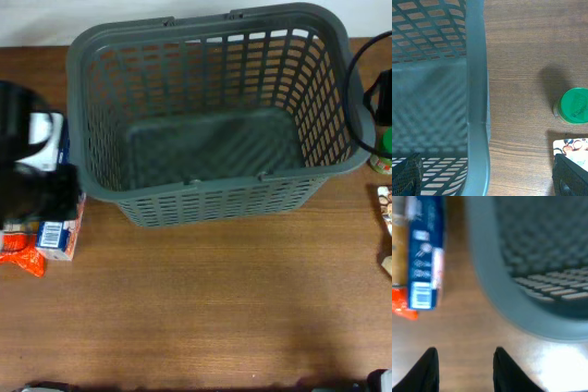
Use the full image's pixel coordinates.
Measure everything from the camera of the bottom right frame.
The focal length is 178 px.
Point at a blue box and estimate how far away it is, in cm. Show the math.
Position in the image: (424, 251)
Endpoints: (408, 253), (443, 253)
Apparent size = 443 - 408 = 35 px
True size ≈ 6.0 cm
Distance = focal length * true size / apparent size = 178 * 6.0 / 35 = 30.5 cm
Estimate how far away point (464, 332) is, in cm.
39.5
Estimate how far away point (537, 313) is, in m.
0.12
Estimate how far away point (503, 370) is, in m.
0.08
